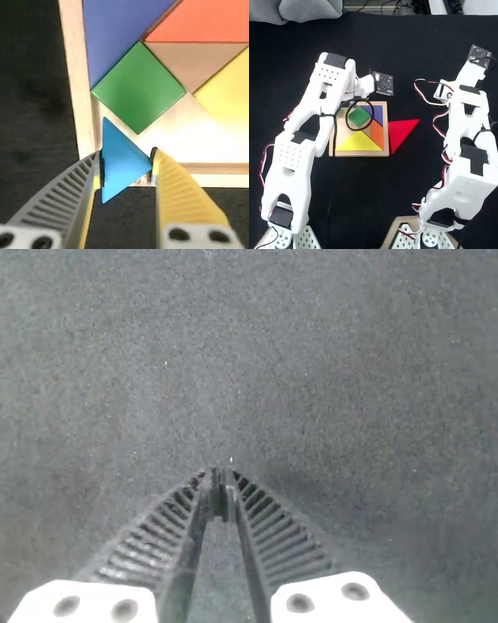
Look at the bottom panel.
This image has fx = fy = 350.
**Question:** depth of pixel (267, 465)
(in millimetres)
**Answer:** Pixel (267, 465) sits about 140 millimetres away.

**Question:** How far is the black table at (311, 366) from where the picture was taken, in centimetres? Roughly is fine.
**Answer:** It's about 14 centimetres away.

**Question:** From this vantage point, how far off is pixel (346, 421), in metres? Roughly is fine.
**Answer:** I'd say 0.14 metres.

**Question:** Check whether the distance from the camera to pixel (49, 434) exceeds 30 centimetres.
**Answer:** no

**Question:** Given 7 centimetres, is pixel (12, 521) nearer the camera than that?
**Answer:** no

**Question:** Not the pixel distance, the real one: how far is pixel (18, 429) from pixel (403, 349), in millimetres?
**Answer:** Estimated: 164 millimetres.

